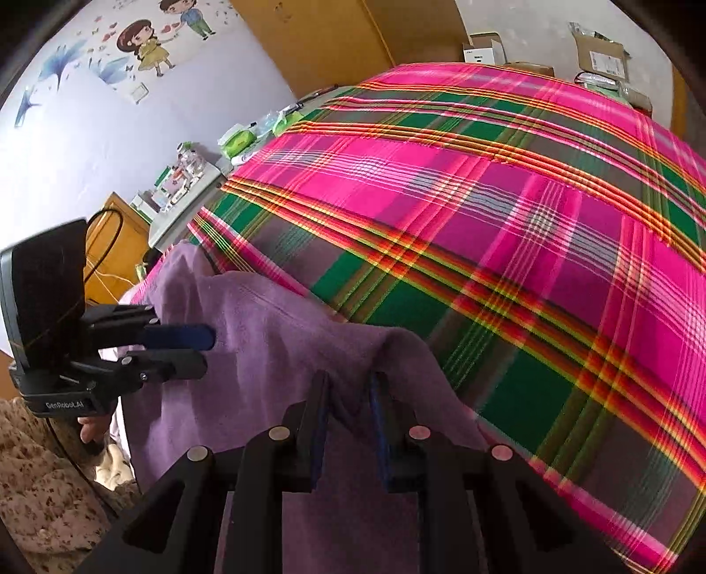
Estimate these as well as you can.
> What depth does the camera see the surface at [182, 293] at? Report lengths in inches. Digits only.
8.0
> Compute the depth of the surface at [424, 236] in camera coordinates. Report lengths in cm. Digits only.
16.2
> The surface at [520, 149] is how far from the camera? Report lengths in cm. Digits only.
16.3
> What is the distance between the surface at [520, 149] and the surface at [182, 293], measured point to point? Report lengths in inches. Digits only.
12.4
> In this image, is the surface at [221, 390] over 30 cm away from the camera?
no
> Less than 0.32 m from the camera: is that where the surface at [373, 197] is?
yes
